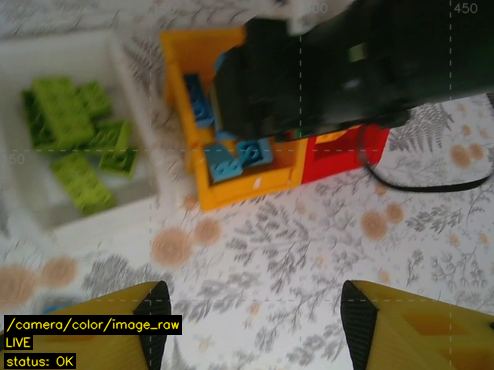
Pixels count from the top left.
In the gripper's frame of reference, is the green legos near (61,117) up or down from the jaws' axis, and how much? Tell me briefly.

About 0.8 centimeters up.

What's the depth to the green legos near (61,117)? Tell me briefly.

Depth: 27.8 centimeters.

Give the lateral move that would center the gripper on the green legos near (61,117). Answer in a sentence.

That's 17.8 centimeters to the left.

